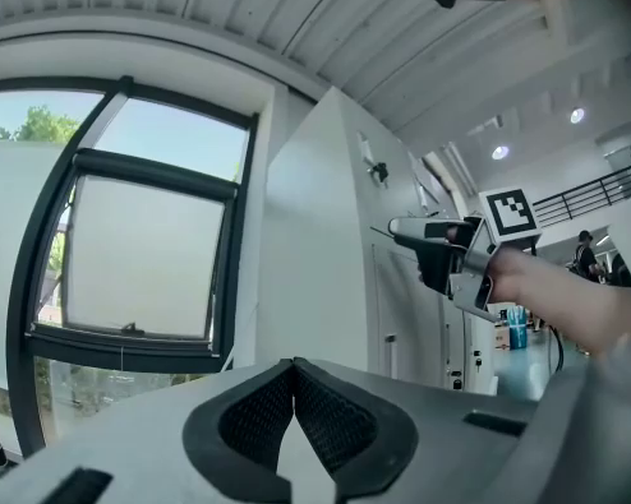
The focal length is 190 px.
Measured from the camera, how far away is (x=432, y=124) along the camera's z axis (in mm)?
1427

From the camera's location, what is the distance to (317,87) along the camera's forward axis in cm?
113.9

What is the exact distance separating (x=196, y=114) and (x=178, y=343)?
1.39m

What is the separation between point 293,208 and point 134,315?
888 mm

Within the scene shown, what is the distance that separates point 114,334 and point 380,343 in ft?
3.48

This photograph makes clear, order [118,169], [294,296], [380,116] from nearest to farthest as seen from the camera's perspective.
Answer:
[294,296] → [118,169] → [380,116]

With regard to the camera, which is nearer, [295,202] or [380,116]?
[295,202]

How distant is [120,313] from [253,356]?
70.9 centimetres

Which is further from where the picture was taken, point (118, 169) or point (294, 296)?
point (118, 169)

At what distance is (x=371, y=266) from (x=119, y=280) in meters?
1.05

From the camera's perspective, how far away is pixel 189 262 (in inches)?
32.99

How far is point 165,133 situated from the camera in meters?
0.85

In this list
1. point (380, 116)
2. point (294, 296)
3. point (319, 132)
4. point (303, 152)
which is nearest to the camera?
point (294, 296)

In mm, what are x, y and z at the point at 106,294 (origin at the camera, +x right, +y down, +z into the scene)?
(-955, 184, 573)

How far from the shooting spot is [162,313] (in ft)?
2.37

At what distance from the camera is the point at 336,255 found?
345mm

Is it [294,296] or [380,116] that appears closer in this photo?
[294,296]

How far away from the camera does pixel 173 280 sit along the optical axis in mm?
776

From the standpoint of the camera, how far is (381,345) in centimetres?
27.4

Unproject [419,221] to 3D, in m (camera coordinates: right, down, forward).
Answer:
(0.138, -0.041, 0.247)

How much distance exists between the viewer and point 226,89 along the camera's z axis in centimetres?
96.7

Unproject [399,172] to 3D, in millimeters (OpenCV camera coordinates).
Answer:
(234, -218, 509)

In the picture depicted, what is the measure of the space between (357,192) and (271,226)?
13.67 inches
